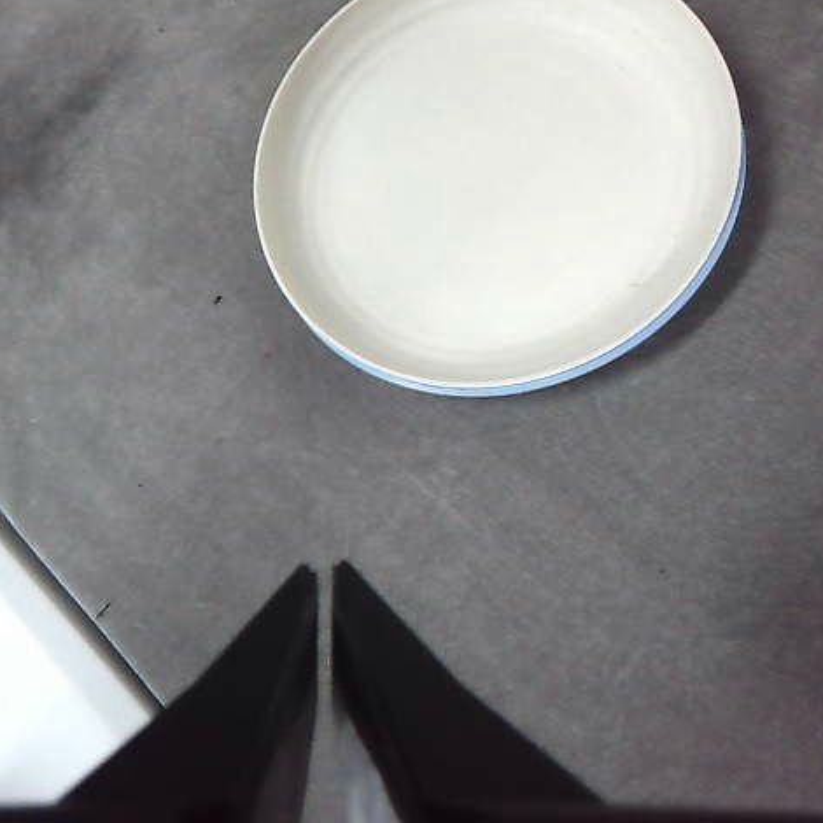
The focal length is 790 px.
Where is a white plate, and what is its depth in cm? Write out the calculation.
Pixel: (503, 165)
Edges: (254, 189), (741, 189)
Size in pixels = 741 - 254 = 487 px
True size ≈ 20.3 cm
Depth = focal length * true size / size in pixels = 790 * 20.3 / 487 = 32.9 cm
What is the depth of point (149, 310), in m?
0.41
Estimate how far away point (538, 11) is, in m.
0.37
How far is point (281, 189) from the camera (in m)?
0.38
